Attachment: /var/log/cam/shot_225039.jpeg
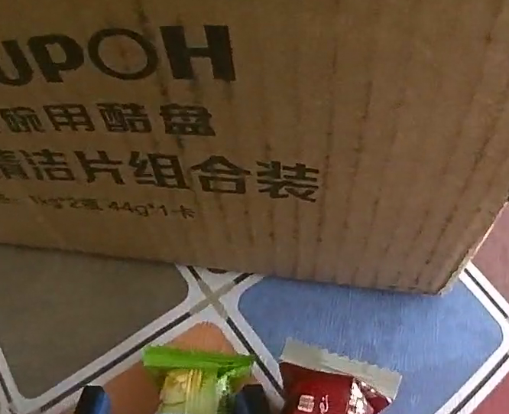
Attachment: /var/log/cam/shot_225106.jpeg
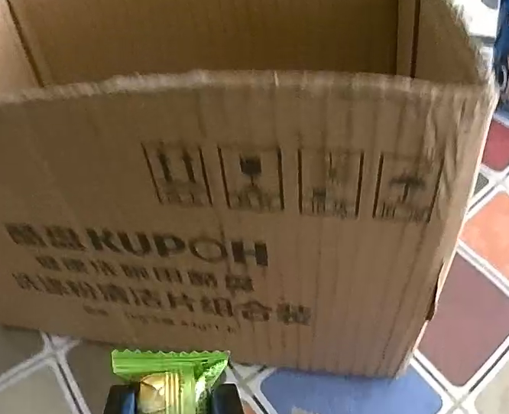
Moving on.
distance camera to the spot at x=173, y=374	11.2 centimeters.
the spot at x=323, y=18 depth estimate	23.6 centimeters.
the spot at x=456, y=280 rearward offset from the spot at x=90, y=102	12.8 centimeters.
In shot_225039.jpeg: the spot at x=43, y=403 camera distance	12.9 centimeters.
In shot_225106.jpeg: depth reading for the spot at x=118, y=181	14.0 centimeters.
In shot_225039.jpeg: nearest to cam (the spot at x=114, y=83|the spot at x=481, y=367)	The spot at x=114, y=83.
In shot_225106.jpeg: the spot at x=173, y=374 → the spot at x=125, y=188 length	6.0 centimeters.
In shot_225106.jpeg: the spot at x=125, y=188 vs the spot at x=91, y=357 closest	The spot at x=125, y=188.
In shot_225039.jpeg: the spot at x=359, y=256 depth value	12.7 centimeters.
